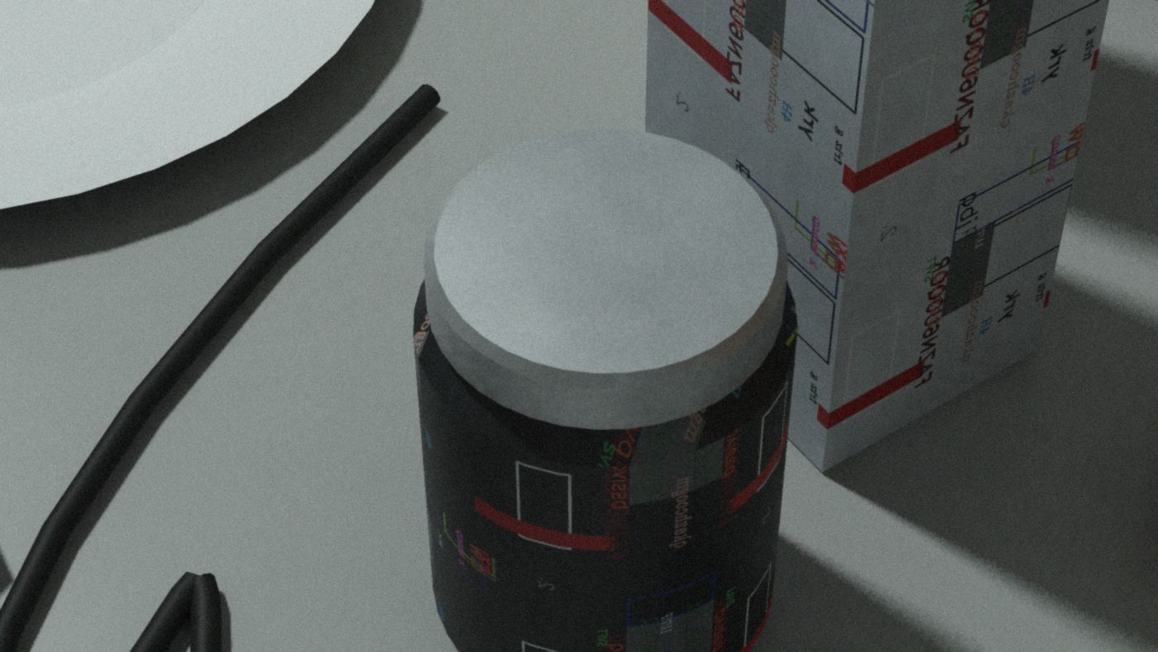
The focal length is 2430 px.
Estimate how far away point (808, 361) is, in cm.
53.4
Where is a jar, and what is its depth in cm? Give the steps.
Position in the image: (604, 398)
Endpoints: (418, 390), (791, 390)
Size in the image = 791 - 418 = 373 px
Physical size ≈ 7.1 cm
Depth = focal length × physical size / size in the image = 2430 × 7.1 / 373 = 46.3 cm
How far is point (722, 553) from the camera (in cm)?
47.3
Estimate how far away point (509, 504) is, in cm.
45.7
